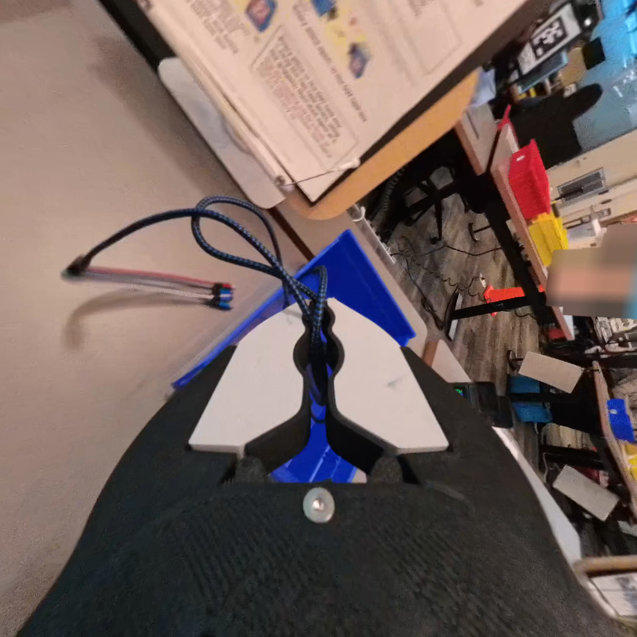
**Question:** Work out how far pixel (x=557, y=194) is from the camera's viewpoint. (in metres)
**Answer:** 2.779

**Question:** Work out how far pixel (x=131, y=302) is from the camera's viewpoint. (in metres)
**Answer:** 0.290

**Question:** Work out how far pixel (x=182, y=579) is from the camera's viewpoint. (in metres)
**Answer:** 0.041

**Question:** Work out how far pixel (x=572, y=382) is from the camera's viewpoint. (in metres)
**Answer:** 2.538

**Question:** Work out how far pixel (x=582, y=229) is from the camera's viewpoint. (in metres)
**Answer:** 1.688

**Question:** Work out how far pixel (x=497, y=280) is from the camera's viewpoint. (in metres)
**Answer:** 3.479

